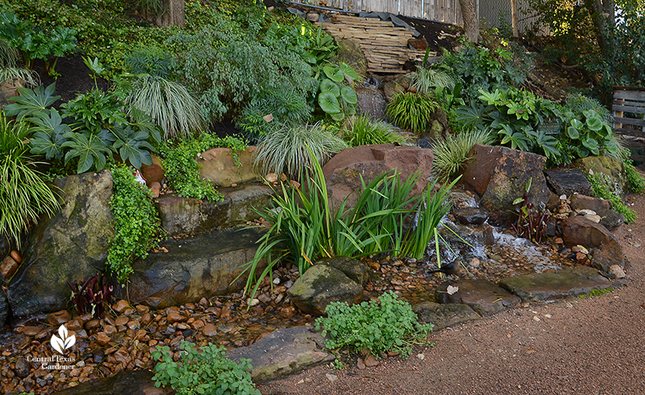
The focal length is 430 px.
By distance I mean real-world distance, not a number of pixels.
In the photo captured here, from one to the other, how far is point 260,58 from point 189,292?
254 centimetres

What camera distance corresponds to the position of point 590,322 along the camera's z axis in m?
2.90

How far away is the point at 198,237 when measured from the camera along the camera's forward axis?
144 inches

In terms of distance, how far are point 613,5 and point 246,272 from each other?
31.9 feet

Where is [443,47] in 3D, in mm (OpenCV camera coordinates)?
(2360, -2944, 8477)

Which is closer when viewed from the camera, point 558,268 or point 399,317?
point 399,317

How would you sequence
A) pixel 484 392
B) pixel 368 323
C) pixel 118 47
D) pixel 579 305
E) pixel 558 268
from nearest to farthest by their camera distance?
pixel 484 392 → pixel 368 323 → pixel 579 305 → pixel 558 268 → pixel 118 47

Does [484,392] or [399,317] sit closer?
[484,392]

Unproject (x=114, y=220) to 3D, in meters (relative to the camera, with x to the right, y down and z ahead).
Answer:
(-1.57, 0.17, 3.27)

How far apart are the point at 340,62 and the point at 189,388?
5.25m

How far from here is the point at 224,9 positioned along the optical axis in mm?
7172

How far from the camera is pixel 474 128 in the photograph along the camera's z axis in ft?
19.2

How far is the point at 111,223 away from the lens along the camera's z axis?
3.27 meters

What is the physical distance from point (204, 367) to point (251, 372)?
0.31m

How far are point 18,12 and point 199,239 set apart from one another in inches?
147

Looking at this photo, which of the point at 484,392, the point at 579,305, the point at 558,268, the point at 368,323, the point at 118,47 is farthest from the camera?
the point at 118,47

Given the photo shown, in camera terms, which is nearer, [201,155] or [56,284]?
[56,284]

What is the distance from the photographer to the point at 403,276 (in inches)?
144

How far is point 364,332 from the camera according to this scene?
2537mm

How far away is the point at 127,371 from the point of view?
243cm

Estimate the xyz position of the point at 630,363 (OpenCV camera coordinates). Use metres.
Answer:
(1.71, 0.93, 2.41)

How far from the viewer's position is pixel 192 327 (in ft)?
9.71

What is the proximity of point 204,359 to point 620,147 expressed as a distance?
687 centimetres
